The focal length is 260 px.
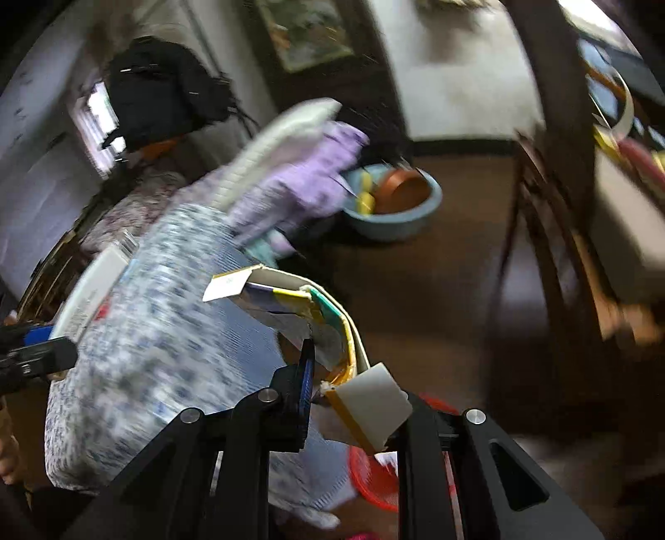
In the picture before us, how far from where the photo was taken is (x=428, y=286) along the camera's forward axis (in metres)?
0.757

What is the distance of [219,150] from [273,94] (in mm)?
668

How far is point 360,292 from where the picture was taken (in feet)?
2.715

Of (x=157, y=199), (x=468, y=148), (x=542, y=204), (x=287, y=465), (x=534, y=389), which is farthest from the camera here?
(x=157, y=199)

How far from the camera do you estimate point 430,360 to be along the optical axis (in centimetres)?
60.9

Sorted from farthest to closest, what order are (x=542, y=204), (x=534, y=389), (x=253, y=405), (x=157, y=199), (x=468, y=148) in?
(x=157, y=199) > (x=468, y=148) > (x=534, y=389) > (x=542, y=204) > (x=253, y=405)

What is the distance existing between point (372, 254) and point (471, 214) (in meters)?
0.449

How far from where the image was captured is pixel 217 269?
503mm

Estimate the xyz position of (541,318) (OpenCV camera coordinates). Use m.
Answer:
(0.597, 0.102, 0.550)

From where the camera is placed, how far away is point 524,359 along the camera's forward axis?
0.508 m

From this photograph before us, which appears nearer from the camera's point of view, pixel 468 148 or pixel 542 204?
pixel 542 204

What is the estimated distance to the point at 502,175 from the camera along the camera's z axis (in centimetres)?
100.1

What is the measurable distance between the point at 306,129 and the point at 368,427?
2.041 ft

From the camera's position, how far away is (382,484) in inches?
14.64

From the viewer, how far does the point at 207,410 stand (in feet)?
0.666

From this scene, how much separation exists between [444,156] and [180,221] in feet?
4.509

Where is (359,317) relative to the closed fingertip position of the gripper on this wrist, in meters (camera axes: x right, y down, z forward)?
(0.077, 0.068, 0.639)

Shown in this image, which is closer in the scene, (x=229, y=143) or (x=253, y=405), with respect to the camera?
(x=253, y=405)

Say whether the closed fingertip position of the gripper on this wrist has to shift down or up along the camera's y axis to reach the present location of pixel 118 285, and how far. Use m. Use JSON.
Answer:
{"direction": "up", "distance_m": 0.032}

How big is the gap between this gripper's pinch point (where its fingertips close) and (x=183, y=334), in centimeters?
21.5

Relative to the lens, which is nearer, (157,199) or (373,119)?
(373,119)

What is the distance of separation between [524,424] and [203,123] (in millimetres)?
1718

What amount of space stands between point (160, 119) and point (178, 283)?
1.098 m

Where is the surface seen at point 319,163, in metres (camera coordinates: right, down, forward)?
(-0.035, -0.305, 0.604)

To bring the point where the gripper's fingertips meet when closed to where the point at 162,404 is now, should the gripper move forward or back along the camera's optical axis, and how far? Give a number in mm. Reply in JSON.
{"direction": "forward", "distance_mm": 33}

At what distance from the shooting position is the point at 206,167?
1685 mm

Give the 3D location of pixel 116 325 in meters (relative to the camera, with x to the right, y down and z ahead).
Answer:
(-0.303, 0.059, 0.258)
